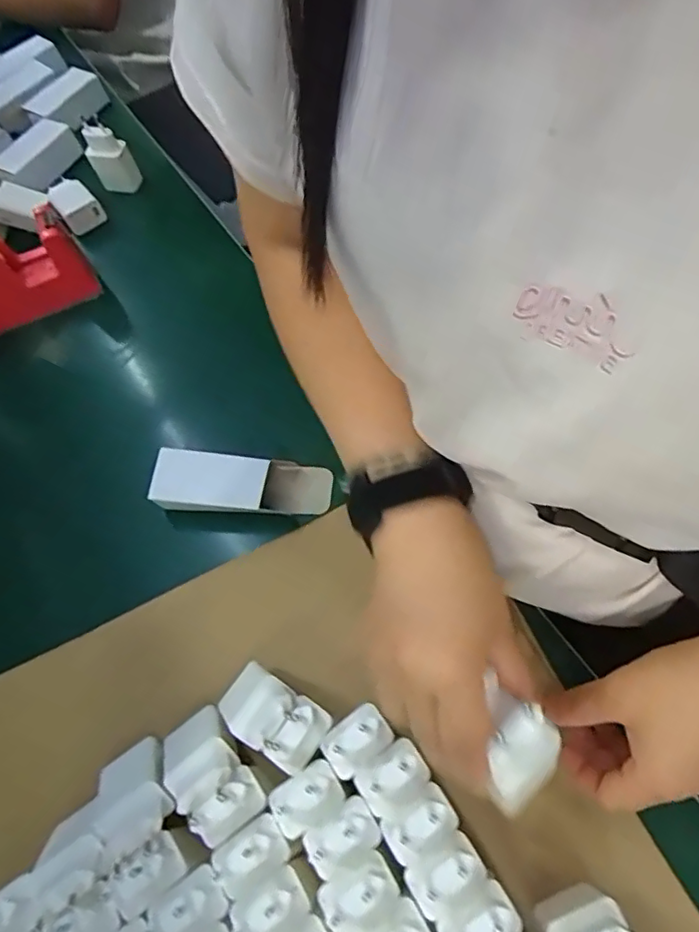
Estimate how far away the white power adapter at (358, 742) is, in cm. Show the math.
Edges: (329, 764), (385, 718)
Actual size: about 4.1 cm
Size in pixels = sqrt((385 - 329)^2 + (764 - 718)^2) = 72 px
Focal length: about 590 px
Depth = focal length * actual size / size in pixels = 590 * 4.1 / 72 = 33.6 cm
